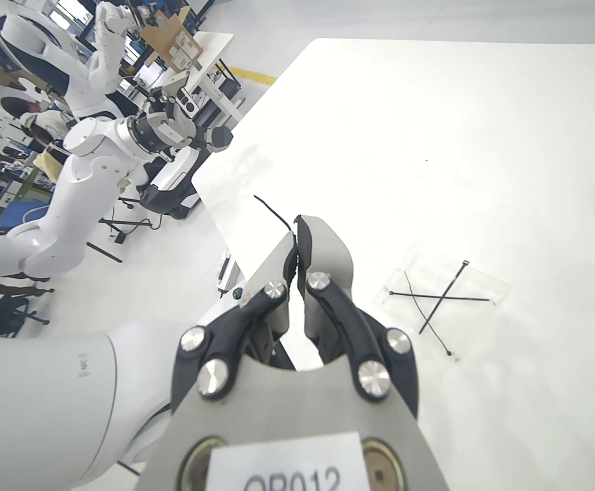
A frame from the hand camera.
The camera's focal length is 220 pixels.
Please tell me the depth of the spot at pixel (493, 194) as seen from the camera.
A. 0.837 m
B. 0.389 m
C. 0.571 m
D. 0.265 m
D

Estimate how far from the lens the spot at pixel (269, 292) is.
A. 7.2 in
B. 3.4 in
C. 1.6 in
B

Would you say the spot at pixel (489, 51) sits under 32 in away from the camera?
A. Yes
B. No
A

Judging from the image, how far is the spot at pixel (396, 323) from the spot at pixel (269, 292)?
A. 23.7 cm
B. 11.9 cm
A

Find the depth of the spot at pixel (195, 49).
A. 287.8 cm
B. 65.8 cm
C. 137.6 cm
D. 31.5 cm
C

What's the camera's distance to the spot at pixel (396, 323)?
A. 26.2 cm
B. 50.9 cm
A

